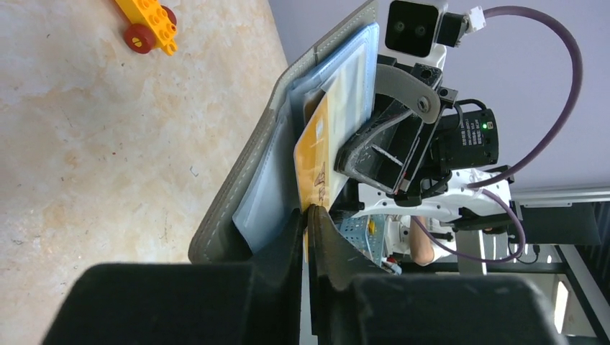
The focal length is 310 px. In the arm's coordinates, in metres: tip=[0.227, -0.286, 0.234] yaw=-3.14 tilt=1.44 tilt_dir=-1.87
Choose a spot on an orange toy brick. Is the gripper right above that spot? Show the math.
Orange toy brick: at (151, 31)
Spot straight below the gripper: (43, 240)
Gap right in the picture ≈ 0.019 m
Gap up in the picture ≈ 0.211 m
Picture right, in the arm's axes = (cos(yaw), sin(yaw)) = (cos(-3.14), sin(-3.14)) = (-1.000, -0.002)
Picture up, in the arm's axes = (-sin(yaw), cos(yaw)) = (0.002, -1.000)
Move = gap right × picture right + gap up × picture up = 0.019 × (-1.000, -0.002) + 0.211 × (0.002, -1.000) = (-0.019, -0.211) m
Target = tip + move = (0.227, -0.286) + (-0.019, -0.211) = (0.208, -0.497) m
Distance to move = √((-0.019)² + (-0.211)²) = 0.212 m
Lined up (within 0.02 m)? 0.212 ≥ 0.02, so no
